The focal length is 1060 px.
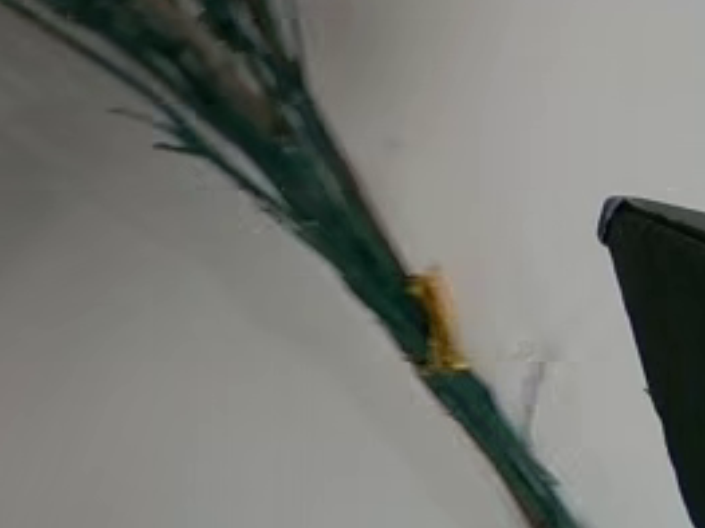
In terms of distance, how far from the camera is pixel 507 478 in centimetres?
16.9

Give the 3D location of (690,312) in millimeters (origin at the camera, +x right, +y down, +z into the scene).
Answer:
(28, 4, 96)

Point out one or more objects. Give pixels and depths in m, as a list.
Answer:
- stem (371, 253): 0.149 m

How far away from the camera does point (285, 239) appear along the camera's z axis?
0.153 metres

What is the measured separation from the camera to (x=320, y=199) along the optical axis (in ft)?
0.472

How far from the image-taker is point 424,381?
158 mm

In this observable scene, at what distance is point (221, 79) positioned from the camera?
0.431 feet

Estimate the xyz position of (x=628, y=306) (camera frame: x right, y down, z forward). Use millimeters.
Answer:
(26, 4, 107)

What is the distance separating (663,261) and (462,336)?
0.068m

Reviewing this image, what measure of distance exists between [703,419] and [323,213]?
6.3cm

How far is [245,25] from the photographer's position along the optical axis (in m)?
0.131

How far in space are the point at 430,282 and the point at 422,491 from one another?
3.8 cm

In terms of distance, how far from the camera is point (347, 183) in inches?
5.82

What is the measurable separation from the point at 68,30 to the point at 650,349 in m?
0.083

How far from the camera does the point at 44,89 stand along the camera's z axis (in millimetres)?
137
